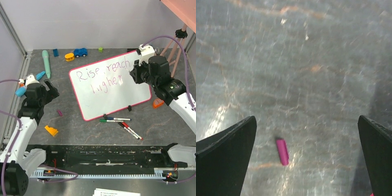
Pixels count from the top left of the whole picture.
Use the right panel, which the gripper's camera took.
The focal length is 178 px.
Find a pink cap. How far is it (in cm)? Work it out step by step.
Location: (282, 151)
Edge pixels: (279, 138), (286, 165)
Span in the image = √((286 - 279)² + (165 - 138)²) = 28 px
True span ≈ 4.4 cm
Depth = focal length × true span / span in the image = 178 × 4.4 / 28 = 28.0 cm
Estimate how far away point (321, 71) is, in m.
0.318
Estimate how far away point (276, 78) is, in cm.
28.9
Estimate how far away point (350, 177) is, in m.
0.321
